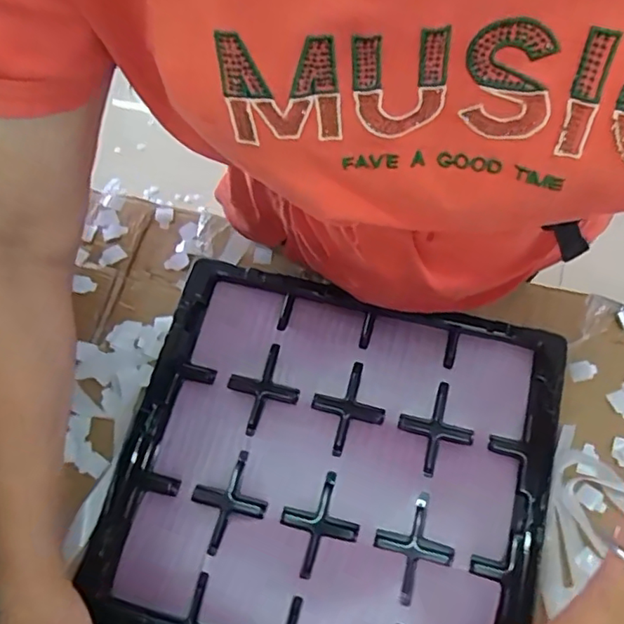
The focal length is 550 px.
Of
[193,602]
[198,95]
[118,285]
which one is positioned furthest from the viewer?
[118,285]

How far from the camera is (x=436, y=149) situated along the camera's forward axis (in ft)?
0.826

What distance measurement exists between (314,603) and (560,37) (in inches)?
16.08

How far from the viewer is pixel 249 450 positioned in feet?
1.621

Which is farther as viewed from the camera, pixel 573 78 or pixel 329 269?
pixel 329 269

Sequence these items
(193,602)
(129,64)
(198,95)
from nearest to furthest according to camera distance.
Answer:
1. (198,95)
2. (129,64)
3. (193,602)

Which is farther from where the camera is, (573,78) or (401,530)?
(401,530)

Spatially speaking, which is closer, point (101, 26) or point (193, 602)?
point (101, 26)

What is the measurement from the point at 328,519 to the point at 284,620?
0.277ft

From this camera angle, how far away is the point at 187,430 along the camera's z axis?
0.508 m

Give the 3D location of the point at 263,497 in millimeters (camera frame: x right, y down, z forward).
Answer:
(-42, 162, 476)

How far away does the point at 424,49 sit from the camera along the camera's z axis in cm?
21.2

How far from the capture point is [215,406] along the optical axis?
516 mm

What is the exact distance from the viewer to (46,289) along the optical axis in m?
0.357

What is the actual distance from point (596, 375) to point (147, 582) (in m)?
0.444

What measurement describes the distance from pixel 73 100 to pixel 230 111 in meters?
0.087

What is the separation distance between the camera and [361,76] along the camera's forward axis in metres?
0.223

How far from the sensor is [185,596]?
44.7cm

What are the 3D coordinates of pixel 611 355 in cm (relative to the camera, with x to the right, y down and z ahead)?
(28.9, 4.2, 51.7)

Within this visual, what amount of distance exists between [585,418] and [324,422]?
242mm

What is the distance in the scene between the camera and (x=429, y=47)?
21.1 cm

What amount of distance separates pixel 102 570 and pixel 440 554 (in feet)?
0.916

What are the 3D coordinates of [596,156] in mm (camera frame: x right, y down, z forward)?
(115, -62, 220)
